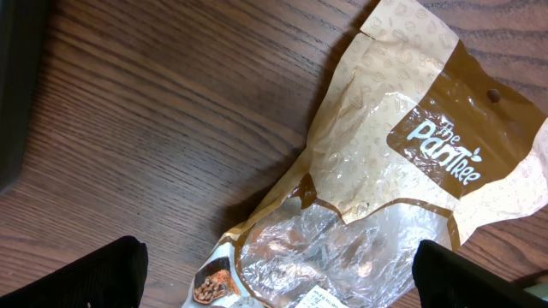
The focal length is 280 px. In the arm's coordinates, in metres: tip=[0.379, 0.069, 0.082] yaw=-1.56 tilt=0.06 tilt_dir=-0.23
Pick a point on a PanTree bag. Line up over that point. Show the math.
PanTree bag: at (419, 167)
Spot straight below the gripper: (271, 153)
Gap right in the image ≈ 0.079 m
Gap up in the image ≈ 0.006 m (as if seen from straight overhead; perspective puts the point's pixel below the landing spot)
Image right, in the arm's axes = (cos(yaw), sin(yaw)) = (cos(-1.56), sin(-1.56)) = (0.011, -1.000)
Image up, in the arm's axes = (-sin(yaw), cos(yaw)) = (1.000, 0.011)
Move = gap right × image right + gap up × image up = 0.079 × (0.011, -1.000) + 0.006 × (1.000, 0.011) = (0.007, -0.079) m
Target = tip + move = (0.379, 0.069) + (0.007, -0.079) = (0.386, -0.010) m
Distance to move = √(0.007² + (-0.079)²) = 0.079 m
Lined up before moving (within 0.02 m)? 0.079 ≥ 0.02, so no
